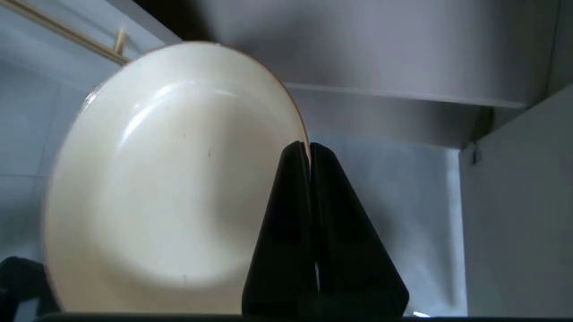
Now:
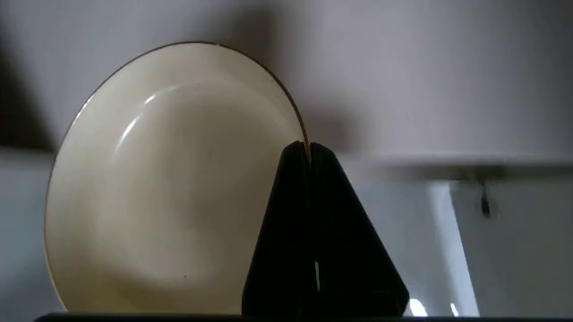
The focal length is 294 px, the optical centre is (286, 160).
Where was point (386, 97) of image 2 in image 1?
[413, 64]
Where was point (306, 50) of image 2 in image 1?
[376, 34]
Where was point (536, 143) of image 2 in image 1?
[484, 96]
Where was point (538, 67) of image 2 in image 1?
[494, 59]
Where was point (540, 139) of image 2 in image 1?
[486, 94]
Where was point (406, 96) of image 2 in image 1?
[424, 65]
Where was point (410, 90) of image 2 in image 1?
[426, 62]
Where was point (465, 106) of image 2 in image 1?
[453, 74]
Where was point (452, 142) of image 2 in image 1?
[442, 91]
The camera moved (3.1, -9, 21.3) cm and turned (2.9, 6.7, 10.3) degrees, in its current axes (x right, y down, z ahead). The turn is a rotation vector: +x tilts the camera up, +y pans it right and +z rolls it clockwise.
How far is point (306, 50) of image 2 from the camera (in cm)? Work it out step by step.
In image 1: (376, 34)
Lens distortion: small
Corrected for the turn = (376, 34) rotated by (-2.9, -6.7, -10.3) degrees = (317, 44)
Shift in x = 317 − 306 = 11 px
Pixels from centre = 317 − 286 = 31 px
Depth = (focal length × move right − pixels from centre × move ahead) ÷ shift = (294 × 3.1 − 31 × 21.3) ÷ 11 = (911.4 − 660.3) ÷ 11 = 251.1 ÷ 11 = 22.8 cm
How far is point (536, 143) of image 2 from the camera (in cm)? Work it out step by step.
In image 1: (484, 96)
Lens distortion: small
Corrected for the turn = (484, 96) rotated by (-2.9, -6.7, -10.3) degrees = (424, 86)
Shift in x = 424 − 536 = -112 px
Pixels from centre = 424 − 286 = 138 px
Depth = (focal length × move right − pixels from centre × move ahead) ÷ shift = (294 × 3.1 − 138 × 21.3) ÷ (-112) = (911.4 − 2939.4) ÷ (-112) = -2028 ÷ (-112) = 18.1 cm
